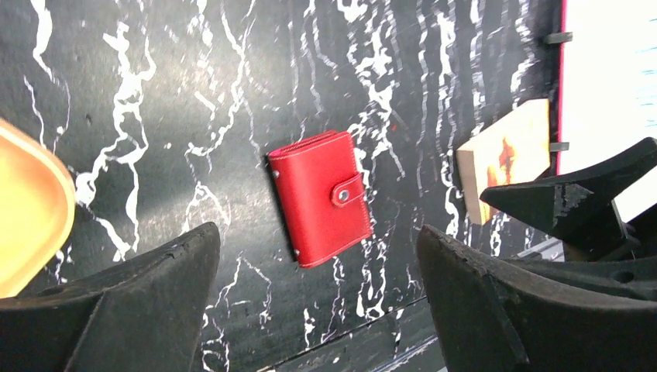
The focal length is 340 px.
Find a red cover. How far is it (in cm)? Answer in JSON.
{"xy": [318, 180], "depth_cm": 28.0}
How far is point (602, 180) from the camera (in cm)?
24.7
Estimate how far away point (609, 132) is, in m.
0.476
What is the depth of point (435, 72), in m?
0.368
